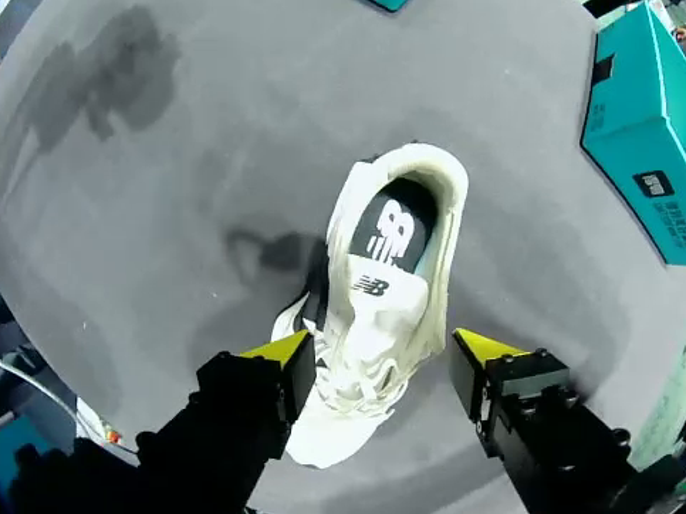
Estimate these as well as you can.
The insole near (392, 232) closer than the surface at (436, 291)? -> Nope
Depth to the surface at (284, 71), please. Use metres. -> 0.252
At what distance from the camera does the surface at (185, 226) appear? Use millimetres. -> 254
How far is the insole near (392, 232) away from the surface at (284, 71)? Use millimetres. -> 190
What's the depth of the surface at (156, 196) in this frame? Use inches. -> 9.8
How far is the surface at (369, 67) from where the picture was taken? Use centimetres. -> 25.8
